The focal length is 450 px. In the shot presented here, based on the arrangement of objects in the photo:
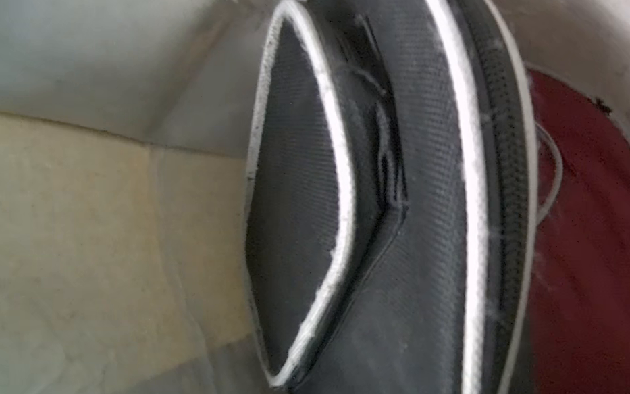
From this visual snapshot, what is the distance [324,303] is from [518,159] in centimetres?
8.3

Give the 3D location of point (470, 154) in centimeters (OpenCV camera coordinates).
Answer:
(3.0, -0.8, 8.4)

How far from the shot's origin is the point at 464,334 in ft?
0.262

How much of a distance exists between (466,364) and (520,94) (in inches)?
2.00

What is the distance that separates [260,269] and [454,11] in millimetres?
143

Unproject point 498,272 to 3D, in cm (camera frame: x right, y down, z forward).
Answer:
(3.4, 1.3, 7.9)

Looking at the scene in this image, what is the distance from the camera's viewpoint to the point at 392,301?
11.3 cm

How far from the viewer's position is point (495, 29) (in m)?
0.090

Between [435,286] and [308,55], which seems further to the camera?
[308,55]

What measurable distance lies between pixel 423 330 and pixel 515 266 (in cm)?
2.7

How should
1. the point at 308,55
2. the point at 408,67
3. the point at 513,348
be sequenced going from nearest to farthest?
the point at 513,348 → the point at 408,67 → the point at 308,55

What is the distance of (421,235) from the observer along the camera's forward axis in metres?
0.099

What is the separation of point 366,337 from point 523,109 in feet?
0.244

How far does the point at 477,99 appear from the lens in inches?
3.34

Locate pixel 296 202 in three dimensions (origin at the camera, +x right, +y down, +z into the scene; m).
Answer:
(-0.004, 0.002, 0.165)

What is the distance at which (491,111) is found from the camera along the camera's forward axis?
0.084 m

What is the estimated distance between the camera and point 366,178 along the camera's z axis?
122 millimetres

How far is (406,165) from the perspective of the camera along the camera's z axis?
104 mm

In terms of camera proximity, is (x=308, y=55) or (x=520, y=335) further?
(x=308, y=55)

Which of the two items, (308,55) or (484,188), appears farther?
(308,55)

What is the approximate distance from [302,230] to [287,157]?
0.083 ft

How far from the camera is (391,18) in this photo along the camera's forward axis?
108mm

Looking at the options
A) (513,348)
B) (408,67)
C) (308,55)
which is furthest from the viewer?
(308,55)
